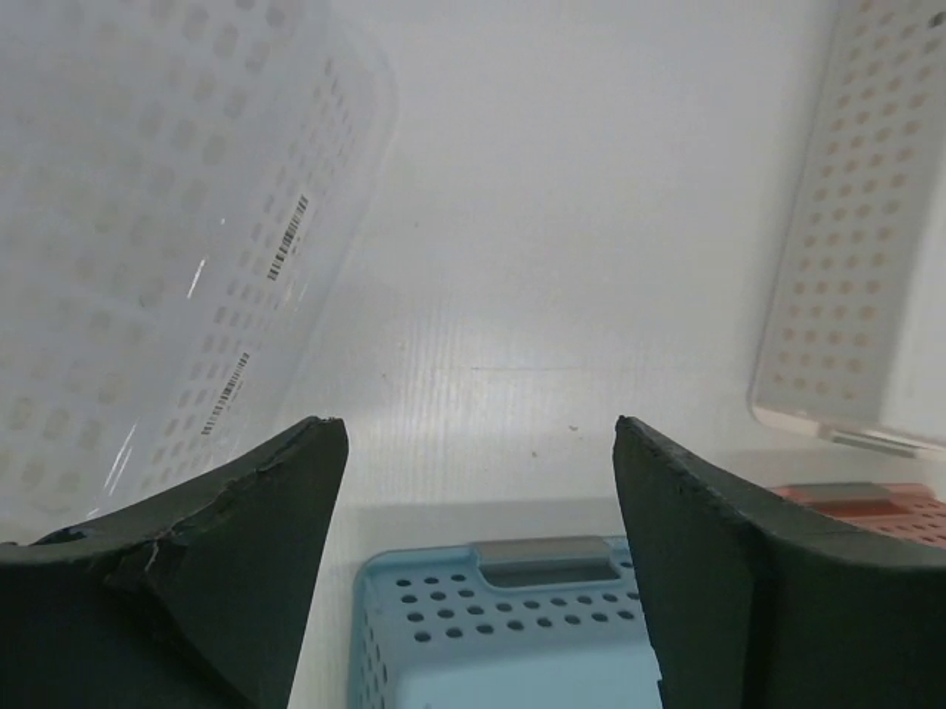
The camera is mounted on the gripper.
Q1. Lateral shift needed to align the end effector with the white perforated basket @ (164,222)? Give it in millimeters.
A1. Left 92 mm

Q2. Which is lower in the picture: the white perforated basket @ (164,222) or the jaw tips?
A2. The jaw tips

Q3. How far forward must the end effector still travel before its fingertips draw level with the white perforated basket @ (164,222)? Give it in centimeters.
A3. 5.7 cm

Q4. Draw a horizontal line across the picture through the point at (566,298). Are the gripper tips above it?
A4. No

